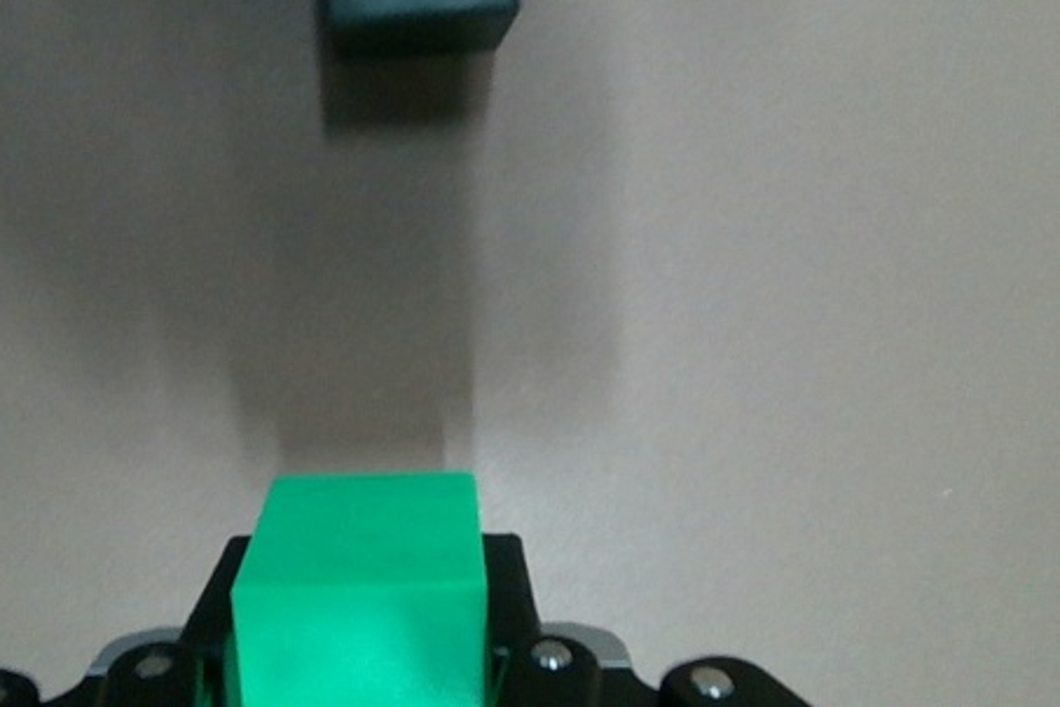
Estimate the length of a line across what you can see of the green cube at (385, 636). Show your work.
Physical span ~ 3.3 cm
Edges: (232, 640), (485, 634)
Span in pixels = sqrt((485 - 232)**2 + (640 - 634)**2) = 253 px
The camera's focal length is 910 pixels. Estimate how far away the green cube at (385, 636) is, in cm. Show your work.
Depth = focal length * physical span / span in pixels = 910 * 3.3 / 253 = 11.9 cm
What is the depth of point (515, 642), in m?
0.12
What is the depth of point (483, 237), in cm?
19.5
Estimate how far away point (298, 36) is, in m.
0.19
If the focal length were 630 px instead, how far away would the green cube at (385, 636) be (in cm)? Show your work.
Depth = focal length * physical span / span in pixels = 630 * 3.3 / 253 = 8.2 cm
